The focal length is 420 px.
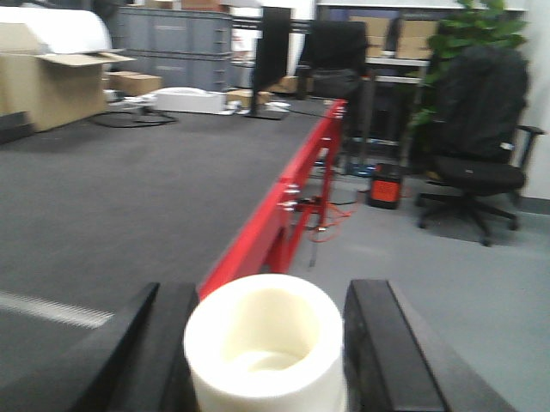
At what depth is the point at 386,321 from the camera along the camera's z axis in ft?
0.307

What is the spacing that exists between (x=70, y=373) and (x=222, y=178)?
988mm

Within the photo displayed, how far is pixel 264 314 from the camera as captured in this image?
0.111 meters

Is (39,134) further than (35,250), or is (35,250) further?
(39,134)

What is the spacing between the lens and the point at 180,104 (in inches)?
70.88

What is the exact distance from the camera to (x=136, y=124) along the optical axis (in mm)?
1450

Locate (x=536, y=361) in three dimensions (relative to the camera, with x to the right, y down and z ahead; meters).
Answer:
(1.337, 0.862, 2.089)

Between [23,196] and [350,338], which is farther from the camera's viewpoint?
[23,196]

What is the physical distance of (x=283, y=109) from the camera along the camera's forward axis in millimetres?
2286

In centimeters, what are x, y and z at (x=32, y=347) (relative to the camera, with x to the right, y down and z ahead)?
(-28.1, 19.5, 51.8)

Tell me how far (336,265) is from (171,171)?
1999 millimetres

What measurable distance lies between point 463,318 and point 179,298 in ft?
8.698

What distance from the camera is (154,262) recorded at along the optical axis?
2.353ft

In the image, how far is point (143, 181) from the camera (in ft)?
3.336

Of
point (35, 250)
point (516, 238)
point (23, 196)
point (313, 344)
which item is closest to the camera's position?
point (313, 344)

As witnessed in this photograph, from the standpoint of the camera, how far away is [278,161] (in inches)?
50.75

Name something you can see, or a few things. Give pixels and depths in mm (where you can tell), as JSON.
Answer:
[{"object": "orange box", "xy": [385, 187]}, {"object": "black office chair", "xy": [476, 129], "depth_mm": 3189}, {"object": "open cardboard box", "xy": [51, 85], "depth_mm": 1236}, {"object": "smaller closed carton", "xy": [132, 83]}, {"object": "cream cylinder", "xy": [265, 344], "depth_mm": 111}, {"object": "red rail", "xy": [276, 215], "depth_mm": 1019}]

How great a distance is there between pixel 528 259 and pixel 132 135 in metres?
2.868
